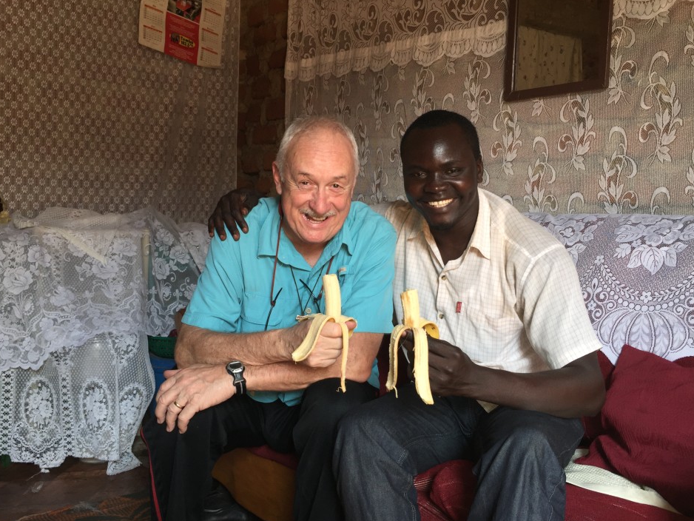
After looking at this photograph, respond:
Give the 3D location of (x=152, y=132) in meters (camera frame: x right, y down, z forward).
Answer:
(-0.97, -0.64, 3.30)

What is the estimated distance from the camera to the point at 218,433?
171 centimetres

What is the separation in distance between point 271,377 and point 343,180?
53 centimetres

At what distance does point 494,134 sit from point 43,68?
1.99 m

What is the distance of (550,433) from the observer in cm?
134

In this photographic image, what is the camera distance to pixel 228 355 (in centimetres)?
168

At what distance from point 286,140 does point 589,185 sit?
1.04 metres

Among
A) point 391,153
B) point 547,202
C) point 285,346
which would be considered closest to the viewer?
point 285,346

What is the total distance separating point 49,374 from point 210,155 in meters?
1.54

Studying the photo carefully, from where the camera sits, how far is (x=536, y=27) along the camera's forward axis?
7.39 feet

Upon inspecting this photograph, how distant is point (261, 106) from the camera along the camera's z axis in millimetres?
3616

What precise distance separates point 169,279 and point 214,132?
1053mm

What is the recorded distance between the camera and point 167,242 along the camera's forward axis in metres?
2.86

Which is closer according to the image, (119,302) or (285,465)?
(285,465)

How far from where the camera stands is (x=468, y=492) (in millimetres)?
1415

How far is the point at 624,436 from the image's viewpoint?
1509 millimetres

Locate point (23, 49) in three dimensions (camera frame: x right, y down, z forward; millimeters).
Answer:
(-1401, -914, 2871)

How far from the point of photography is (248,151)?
12.0ft

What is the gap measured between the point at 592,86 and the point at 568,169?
0.91 ft

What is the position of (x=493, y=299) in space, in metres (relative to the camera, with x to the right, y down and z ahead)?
(0.36, 0.10, 1.63)

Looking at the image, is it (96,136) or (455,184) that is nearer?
(455,184)

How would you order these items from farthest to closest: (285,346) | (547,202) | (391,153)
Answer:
1. (391,153)
2. (547,202)
3. (285,346)

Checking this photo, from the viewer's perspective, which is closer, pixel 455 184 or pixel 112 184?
pixel 455 184
